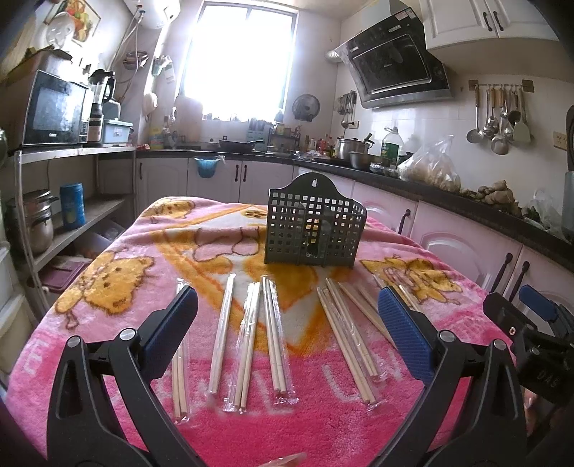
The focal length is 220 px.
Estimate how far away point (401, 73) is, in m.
1.03
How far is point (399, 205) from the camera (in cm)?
72.5
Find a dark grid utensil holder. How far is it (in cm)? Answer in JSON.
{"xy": [315, 229], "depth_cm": 39.4}
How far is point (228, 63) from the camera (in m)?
1.79
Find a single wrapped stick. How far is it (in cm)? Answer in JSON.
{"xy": [222, 334], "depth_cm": 21.2}
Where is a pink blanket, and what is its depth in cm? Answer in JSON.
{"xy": [108, 280], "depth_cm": 24.7}
